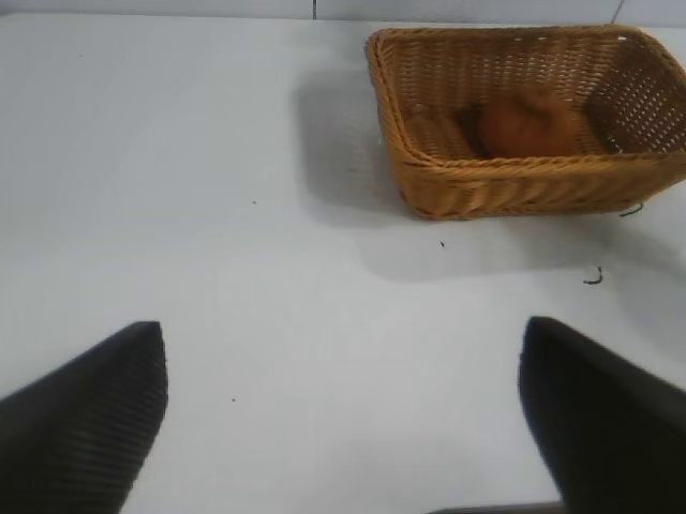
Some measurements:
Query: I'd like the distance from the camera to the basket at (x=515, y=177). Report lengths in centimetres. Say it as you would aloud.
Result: forty-one centimetres
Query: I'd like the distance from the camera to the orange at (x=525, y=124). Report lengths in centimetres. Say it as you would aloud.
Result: forty-nine centimetres
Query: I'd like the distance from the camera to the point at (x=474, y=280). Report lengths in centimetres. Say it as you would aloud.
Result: forty-five centimetres
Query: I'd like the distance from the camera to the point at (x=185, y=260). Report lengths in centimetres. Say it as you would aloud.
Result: forty-four centimetres
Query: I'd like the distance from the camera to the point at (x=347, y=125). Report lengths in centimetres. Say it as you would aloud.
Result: fifty-six centimetres
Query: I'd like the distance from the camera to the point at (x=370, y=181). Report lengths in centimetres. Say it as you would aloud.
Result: fifty-one centimetres
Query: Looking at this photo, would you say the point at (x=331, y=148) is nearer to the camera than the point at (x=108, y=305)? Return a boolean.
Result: false
